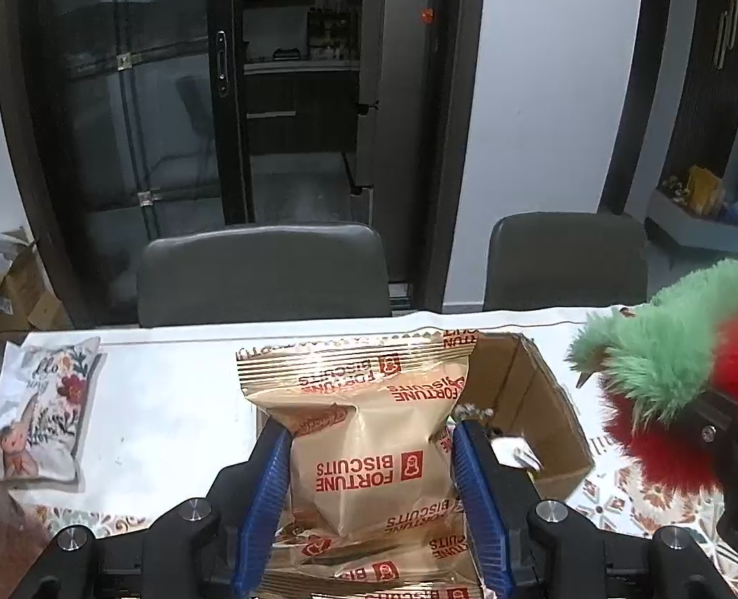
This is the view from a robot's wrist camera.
Comparing the white cloth seen at [167, 403] and the small floral pouch seen at [43, 414], the smaller distance from the camera belongs to the small floral pouch.
From the lens, the cardboard box seen at [539, 403] is about 342 mm away.
Measured from the camera, pixel [579, 494] is 391 mm away.
Pixel [458, 360] lies at roughly 116 mm from the camera.
Pixel [344, 54] is at a depth of 2899 mm.
